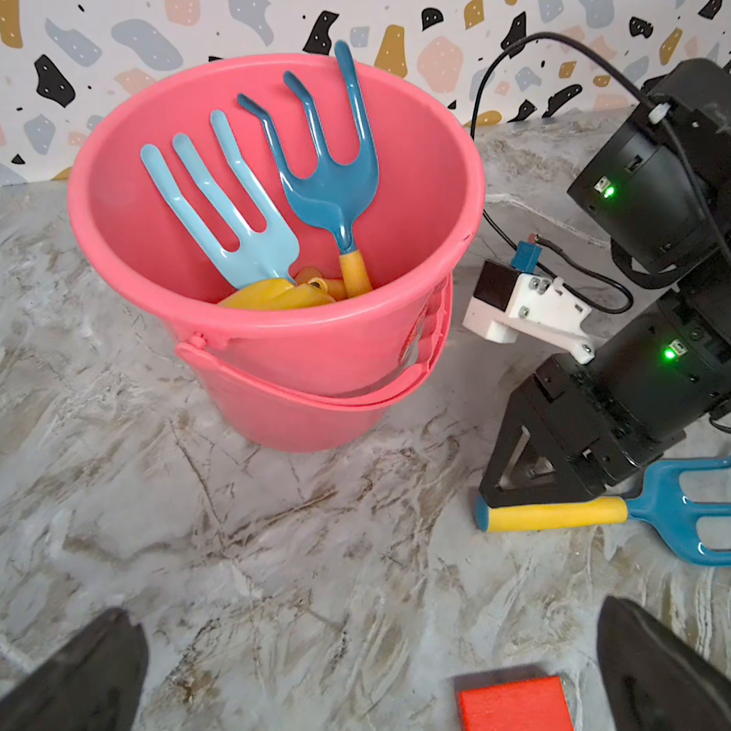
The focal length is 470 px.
On which side, left or right, of the fingers is the pink bucket at 303,375?
left

How far in the gripper's pointing direction does the pink bucket at 303,375 lie beyond the fingertips?
13.6 centimetres

